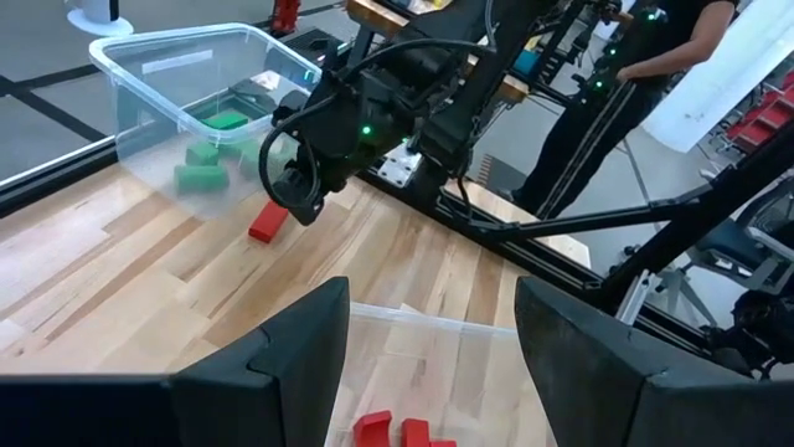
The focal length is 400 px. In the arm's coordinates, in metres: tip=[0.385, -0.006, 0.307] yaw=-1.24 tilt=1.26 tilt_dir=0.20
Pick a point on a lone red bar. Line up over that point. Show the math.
Lone red bar: pixel (268, 224)
Going straight down, the gripper lands: below the image
Gap right in the image ≈ -0.077 m
Gap up in the image ≈ 0.331 m
Image right, in the arm's axes = (cos(yaw), sin(yaw)) = (cos(-1.24), sin(-1.24)) = (0.325, -0.946)
Image up, in the arm's axes = (-sin(yaw), cos(yaw)) = (0.946, 0.325)
Move = gap right × image right + gap up × image up = -0.077 × (0.325, -0.946) + 0.331 × (0.946, 0.325) = (0.288, 0.180) m
Target = tip + move = (0.385, -0.006) + (0.288, 0.180) = (0.673, 0.174) m
Length of the move = √(0.288² + 0.180²) = 0.340 m
Already lined up (within 0.02 m)? 0.340 ≥ 0.02, so no
